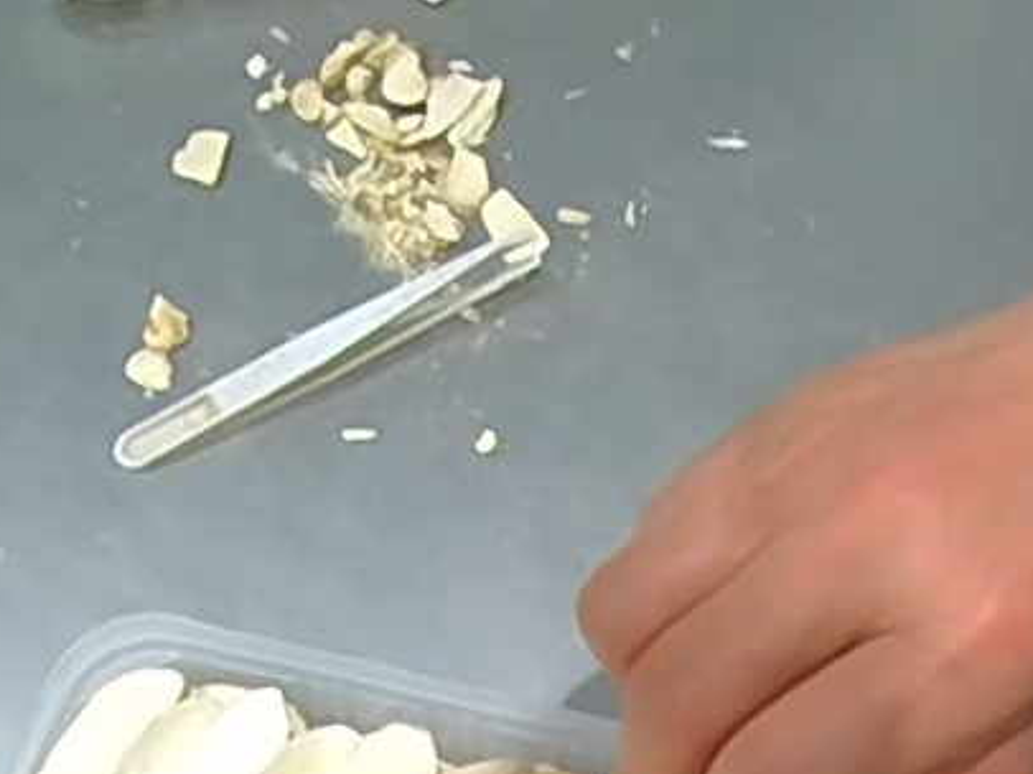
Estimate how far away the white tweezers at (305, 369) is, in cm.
35.7
